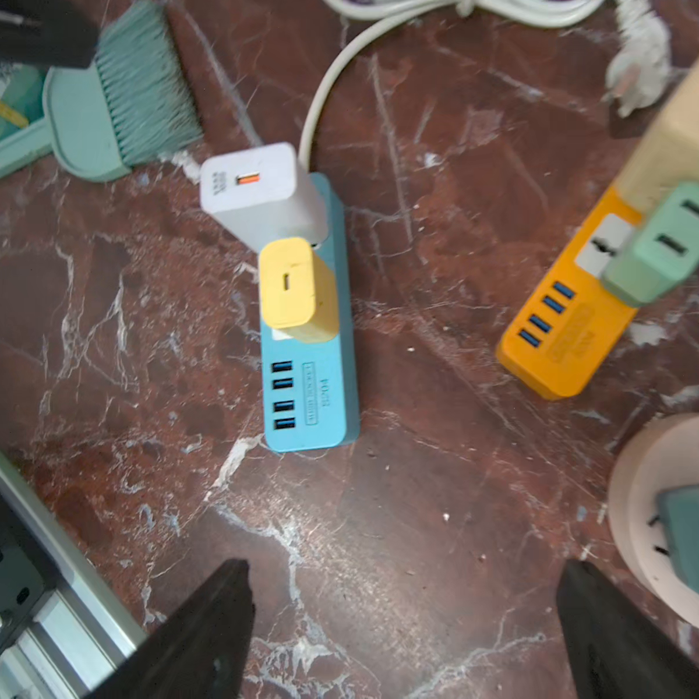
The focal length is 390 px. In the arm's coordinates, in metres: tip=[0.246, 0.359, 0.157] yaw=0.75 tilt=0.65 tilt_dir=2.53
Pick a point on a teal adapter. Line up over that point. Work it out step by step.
Teal adapter: at (656, 260)
Where the gripper would land: (444, 486)
Error right in the picture ≈ 0.096 m
Error up in the picture ≈ 0.100 m
Picture right, in the arm's axes = (cos(yaw), sin(yaw)) = (cos(0.75), sin(0.75)) = (0.732, 0.682)
Picture up, in the arm's axes = (-sin(yaw), cos(yaw)) = (-0.682, 0.732)
Move = error right * picture right + error up * picture up = 0.096 * (0.732, 0.682) + 0.100 * (-0.682, 0.732) = (0.002, 0.139) m
Target = tip + move = (0.246, 0.359) + (0.002, 0.139) = (0.248, 0.498) m
Distance to move = sqrt(0.002^2 + 0.139^2) = 0.139 m
Already lined up (within 0.02 m)? 0.139 >= 0.02, so no
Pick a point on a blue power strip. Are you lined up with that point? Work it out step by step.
Blue power strip: at (310, 396)
Where the gripper would land: (444, 486)
Error right in the picture ≈ -0.075 m
Error up in the picture ≈ 0.048 m
Picture right, in the arm's axes = (cos(yaw), sin(yaw)) = (cos(0.75), sin(0.75)) = (0.732, 0.682)
Picture up, in the arm's axes = (-sin(yaw), cos(yaw)) = (-0.682, 0.732)
Move = error right * picture right + error up * picture up = -0.075 * (0.732, 0.682) + 0.048 * (-0.682, 0.732) = (-0.088, -0.016) m
Target = tip + move = (0.246, 0.359) + (-0.088, -0.016) = (0.158, 0.343) m
Distance to move = sqrt((-0.088)^2 + (-0.016)^2) = 0.089 m
Lined up (within 0.02 m)? 0.089 >= 0.02, so no
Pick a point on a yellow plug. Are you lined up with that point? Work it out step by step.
Yellow plug: at (295, 275)
Where the gripper would land: (444, 486)
Error right in the picture ≈ -0.068 m
Error up in the picture ≈ 0.102 m
Picture right, in the arm's axes = (cos(yaw), sin(yaw)) = (cos(0.75), sin(0.75)) = (0.732, 0.682)
Picture up, in the arm's axes = (-sin(yaw), cos(yaw)) = (-0.682, 0.732)
Move = error right * picture right + error up * picture up = -0.068 * (0.732, 0.682) + 0.102 * (-0.682, 0.732) = (-0.119, 0.028) m
Target = tip + move = (0.246, 0.359) + (-0.119, 0.028) = (0.127, 0.387) m
Distance to move = sqrt((-0.119)^2 + 0.028^2) = 0.122 m
Lined up (within 0.02 m)? 0.122 >= 0.02, so no
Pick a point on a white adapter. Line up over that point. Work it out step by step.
White adapter: at (260, 195)
Where the gripper would land: (444, 486)
Error right in the picture ≈ -0.084 m
Error up in the picture ≈ 0.137 m
Picture right, in the arm's axes = (cos(yaw), sin(yaw)) = (cos(0.75), sin(0.75)) = (0.732, 0.682)
Picture up, in the arm's axes = (-sin(yaw), cos(yaw)) = (-0.682, 0.732)
Move = error right * picture right + error up * picture up = -0.084 * (0.732, 0.682) + 0.137 * (-0.682, 0.732) = (-0.155, 0.043) m
Target = tip + move = (0.246, 0.359) + (-0.155, 0.043) = (0.091, 0.402) m
Distance to move = sqrt((-0.155)^2 + 0.043^2) = 0.161 m
Already lined up (within 0.02 m)? 0.161 >= 0.02, so no
